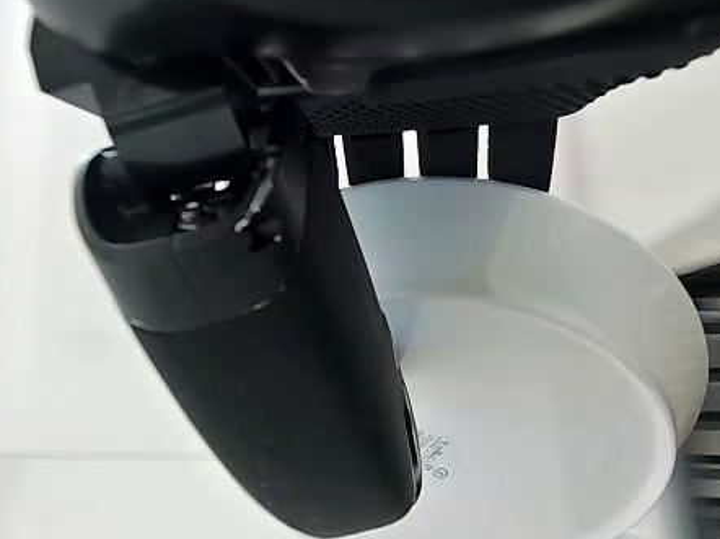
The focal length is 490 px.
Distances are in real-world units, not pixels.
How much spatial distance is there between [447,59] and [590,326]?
0.076 m

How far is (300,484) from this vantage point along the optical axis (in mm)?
87

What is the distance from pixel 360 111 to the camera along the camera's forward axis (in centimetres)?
7.4

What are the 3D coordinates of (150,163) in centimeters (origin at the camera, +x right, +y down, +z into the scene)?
(-2.6, -1.3, 6.2)

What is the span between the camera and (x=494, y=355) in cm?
10.5

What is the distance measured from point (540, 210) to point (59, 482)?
688mm

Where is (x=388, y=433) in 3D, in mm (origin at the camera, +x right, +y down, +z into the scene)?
(5, 28, 85)

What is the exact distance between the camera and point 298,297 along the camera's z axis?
0.210 feet

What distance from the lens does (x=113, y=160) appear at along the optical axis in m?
0.067

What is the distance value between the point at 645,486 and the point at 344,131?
4.97 inches

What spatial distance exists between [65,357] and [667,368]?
661 millimetres

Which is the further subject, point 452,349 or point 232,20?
point 452,349

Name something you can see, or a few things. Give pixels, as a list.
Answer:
- dish (543,403)

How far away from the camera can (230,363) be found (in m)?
0.069

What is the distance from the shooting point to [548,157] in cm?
10.6

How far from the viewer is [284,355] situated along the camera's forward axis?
0.069 meters

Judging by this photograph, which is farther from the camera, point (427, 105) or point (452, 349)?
point (452, 349)
